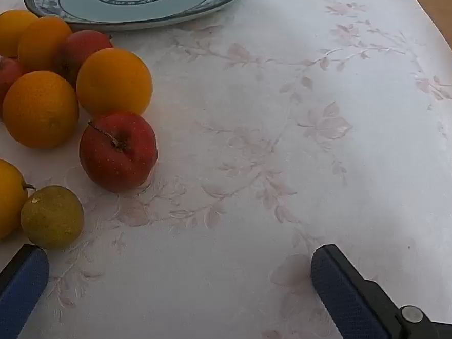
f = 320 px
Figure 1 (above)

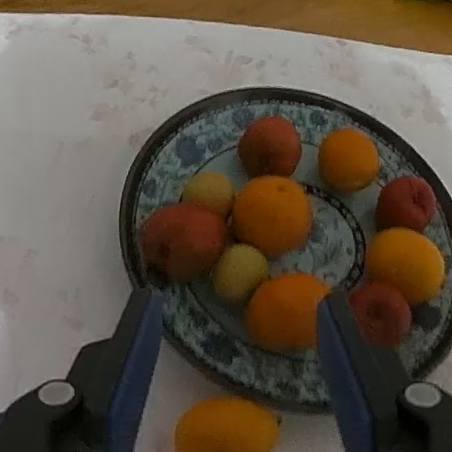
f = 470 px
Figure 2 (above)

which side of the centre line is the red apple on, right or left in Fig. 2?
Right
